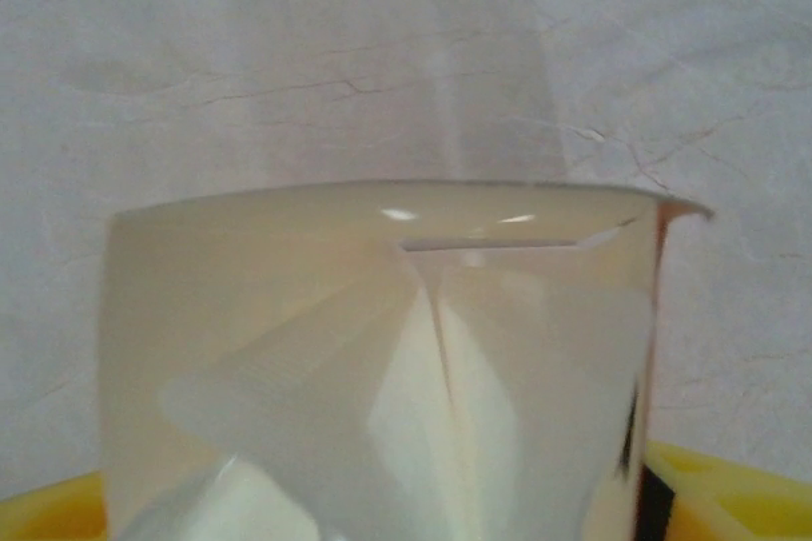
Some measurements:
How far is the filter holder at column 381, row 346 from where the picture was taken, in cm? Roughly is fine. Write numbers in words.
Sixteen centimetres
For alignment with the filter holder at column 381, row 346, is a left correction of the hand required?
Yes
